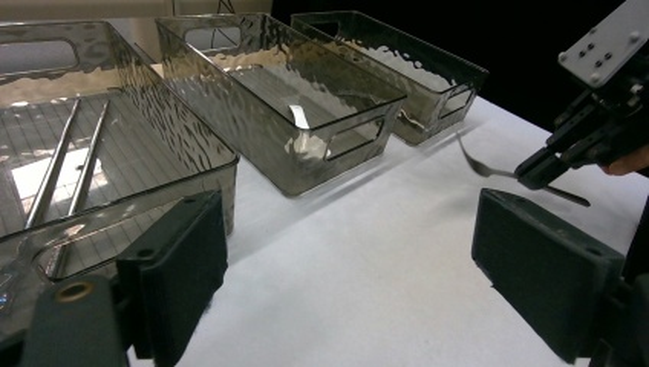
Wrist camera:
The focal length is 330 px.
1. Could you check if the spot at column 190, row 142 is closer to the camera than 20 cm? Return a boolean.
false
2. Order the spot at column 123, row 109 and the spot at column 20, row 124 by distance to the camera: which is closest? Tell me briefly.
Going with the spot at column 20, row 124.
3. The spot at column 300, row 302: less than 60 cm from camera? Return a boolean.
true
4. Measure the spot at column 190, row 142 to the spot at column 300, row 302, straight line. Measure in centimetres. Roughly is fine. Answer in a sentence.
It's about 16 cm.
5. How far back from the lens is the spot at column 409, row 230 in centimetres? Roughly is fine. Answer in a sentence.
The camera is 31 cm from the spot at column 409, row 230.
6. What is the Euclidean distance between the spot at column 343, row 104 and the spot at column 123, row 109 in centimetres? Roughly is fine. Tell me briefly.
Approximately 25 cm.
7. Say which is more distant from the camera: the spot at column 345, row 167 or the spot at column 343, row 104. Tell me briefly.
The spot at column 343, row 104, by depth.
